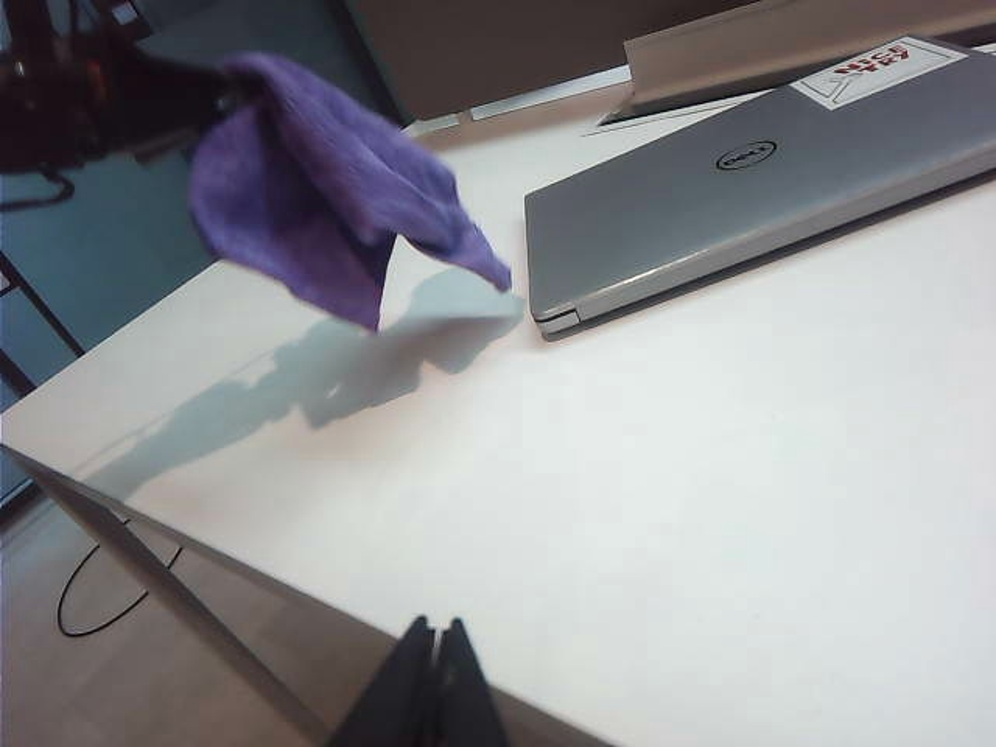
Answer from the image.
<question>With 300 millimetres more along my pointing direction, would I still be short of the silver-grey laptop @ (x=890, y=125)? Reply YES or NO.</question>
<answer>YES</answer>
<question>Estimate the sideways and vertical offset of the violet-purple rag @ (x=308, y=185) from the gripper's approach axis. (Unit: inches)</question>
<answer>4.4 inches left and 1.6 inches down</answer>
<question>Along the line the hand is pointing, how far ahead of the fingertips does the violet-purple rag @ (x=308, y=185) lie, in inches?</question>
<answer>13.3 inches</answer>
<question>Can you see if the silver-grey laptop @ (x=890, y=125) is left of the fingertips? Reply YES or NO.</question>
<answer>NO</answer>
